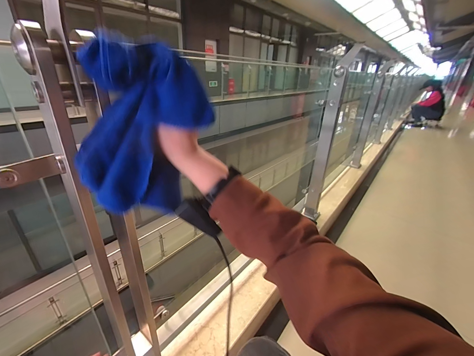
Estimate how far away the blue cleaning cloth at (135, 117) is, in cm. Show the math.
Edge pixels: (117, 37), (117, 213)
True span ≈ 22.2 cm
Span in pixels = 213 - 37 = 176 px
Focal length ≈ 220 px
Distance from the camera = focal length × true span / span in pixels = 220 × 22.2 / 176 = 27.8 cm
